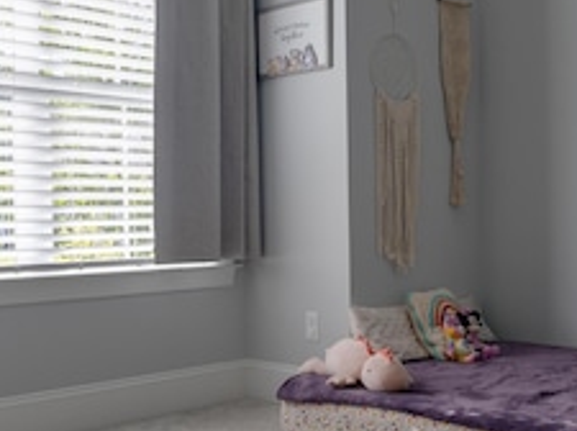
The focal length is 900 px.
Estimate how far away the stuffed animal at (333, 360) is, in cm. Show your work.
Opposite edges: (300, 367), (364, 366)
Real span ≈ 24.0 cm
Span in pixels = √((364 − 300)² + (367 − 366)²) = 64 px
Depth = focal length × real span / span in pixels = 900 × 24.0 / 64 = 337.5 cm
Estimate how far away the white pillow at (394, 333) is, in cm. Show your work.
Opposite edges: (350, 307), (428, 355)
Real span ≈ 37.5 cm
Span in pixels = √((428 − 350)² + (355 − 307)²) = 92 px
Depth = focal length × real span / span in pixels = 900 × 37.5 / 92 = 366.8 cm
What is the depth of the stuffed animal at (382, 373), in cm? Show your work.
Opposite edges: (359, 377), (411, 377)
Real span ≈ 18.6 cm
Span in pixels = 411 − 359 = 52 px
Depth = focal length × real span / span in pixels = 900 × 18.6 / 52 = 321.9 cm
